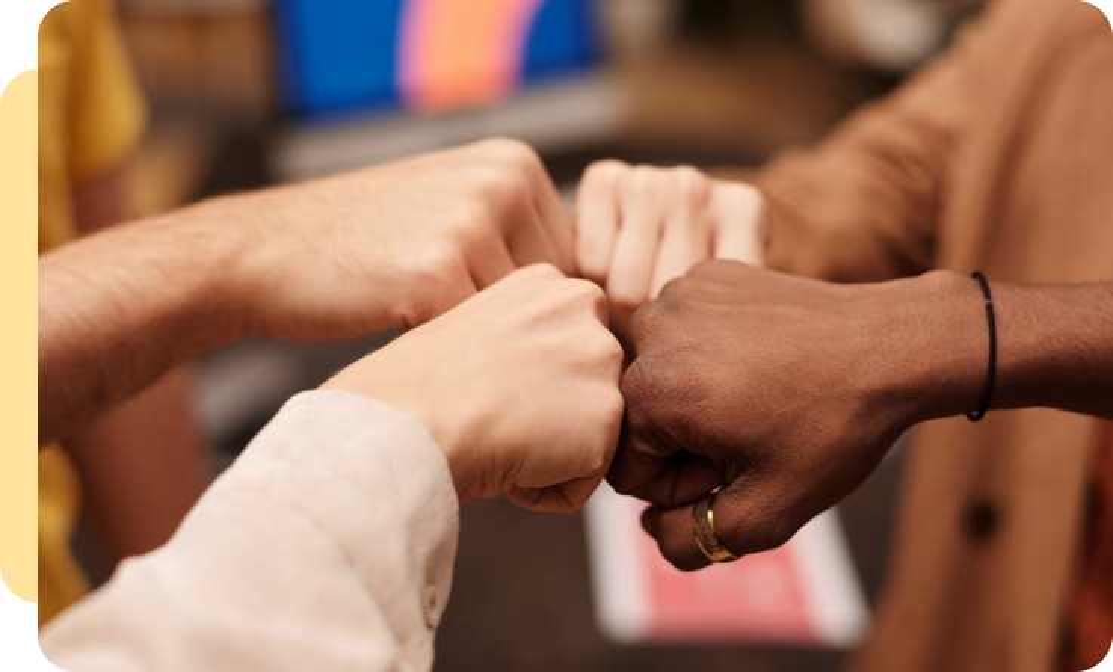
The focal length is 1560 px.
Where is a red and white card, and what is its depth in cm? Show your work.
Pixel: (724, 592)
Opposite edges: (594, 571), (866, 607)
Span in the image = sqrt((866 - 594)**2 + (607 - 571)**2) = 274 px
True span ~ 16.5 cm
Distance = focal length * true span / span in the image = 1560 * 16.5 / 274 = 93.9 cm
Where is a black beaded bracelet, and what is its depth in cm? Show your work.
Pixel: (991, 351)
Opposite edges: (985, 277), (985, 416)
Span in the image = 416 - 277 = 139 px
True span ~ 4.8 cm
Distance = focal length * true span / span in the image = 1560 * 4.8 / 139 = 53.9 cm
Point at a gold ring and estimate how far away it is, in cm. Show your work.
Pixel: (709, 532)
Opposite edges: (699, 500), (719, 562)
Span in the image = sqrt((719 - 699)**2 + (562 - 500)**2) = 65 px
True span ~ 2.3 cm
Distance = focal length * true span / span in the image = 1560 * 2.3 / 65 = 55.2 cm
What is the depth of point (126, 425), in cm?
84.7
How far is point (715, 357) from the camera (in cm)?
55.1
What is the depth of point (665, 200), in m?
0.651
